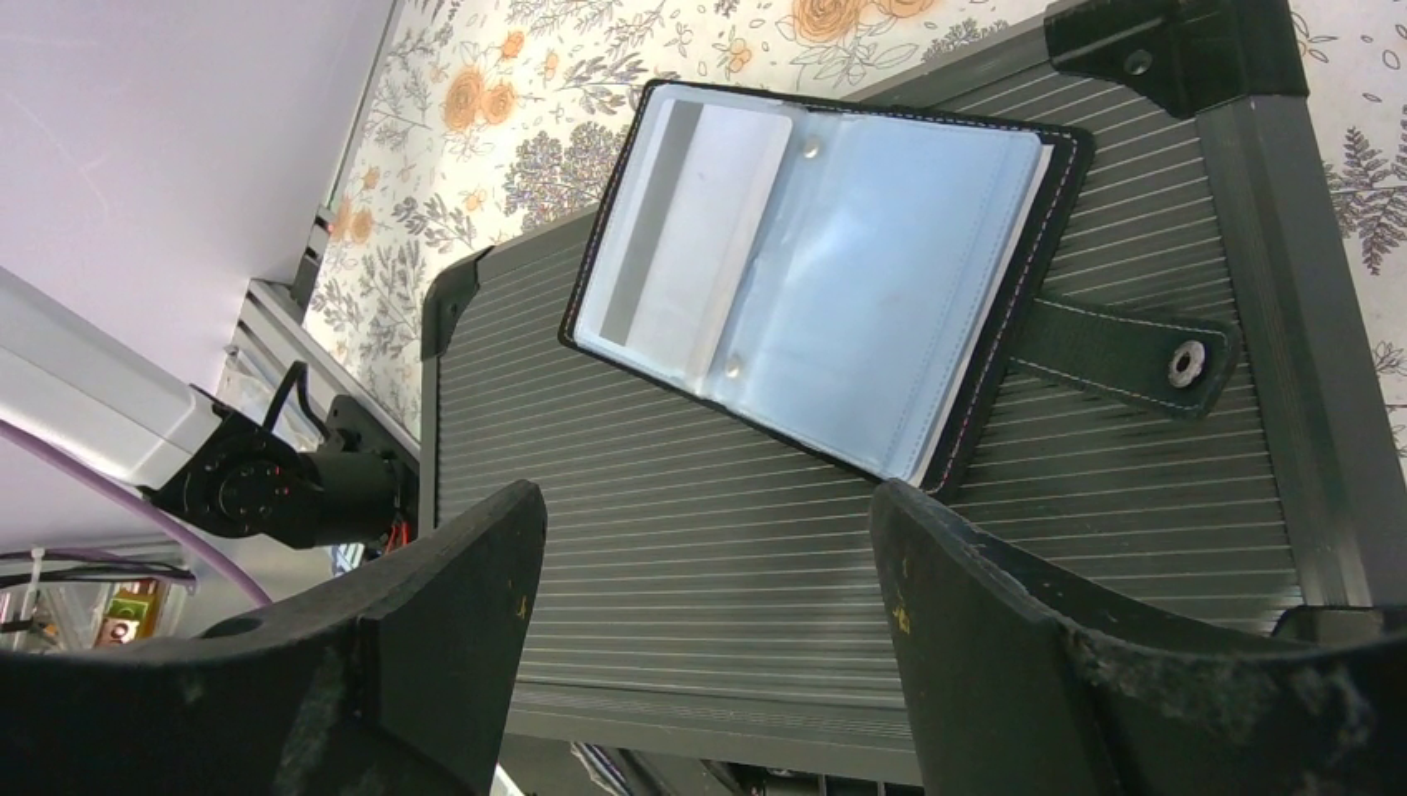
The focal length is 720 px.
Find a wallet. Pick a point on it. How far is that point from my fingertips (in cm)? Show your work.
Where the fingertips would meet: at (706, 494), depth ≈ 14.9 cm
Wallet: at (823, 241), depth ≈ 21.1 cm
Ahead = object depth - fingertip depth = 21.1 - 14.9 = 6.2 cm
Right of the fingertips ≈ 3.4 cm
Down from the fingertips ≈ -6.7 cm
Straight-line distance = √(ahead² + right² + down²) = √(6.2² + 3.4² + (-6.7)²) = 9.7 cm
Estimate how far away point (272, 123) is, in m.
0.62
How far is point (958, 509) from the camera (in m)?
0.19
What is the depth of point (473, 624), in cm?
10.6
